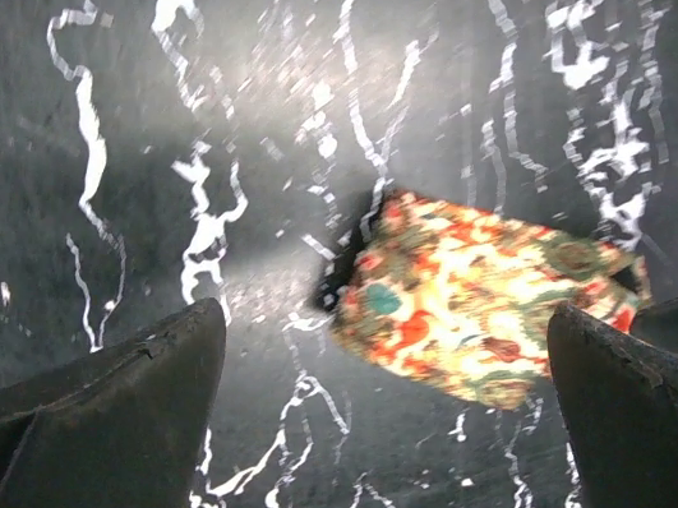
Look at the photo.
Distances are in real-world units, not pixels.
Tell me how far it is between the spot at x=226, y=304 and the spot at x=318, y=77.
The straight-line distance between the spot at x=226, y=304 and the spot at x=318, y=77 is 10.6 cm.
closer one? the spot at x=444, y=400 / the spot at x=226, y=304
The spot at x=444, y=400 and the spot at x=226, y=304 differ in depth, and the closer of them is the spot at x=226, y=304.
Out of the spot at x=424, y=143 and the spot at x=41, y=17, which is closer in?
Looking at the spot at x=424, y=143 and the spot at x=41, y=17, the camera sits closer to the spot at x=41, y=17.
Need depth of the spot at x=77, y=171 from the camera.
The z-distance from the camera to the spot at x=77, y=171 is 22.2 cm.
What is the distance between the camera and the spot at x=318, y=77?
In this image, the depth of the spot at x=318, y=77 is roughly 23.6 cm.
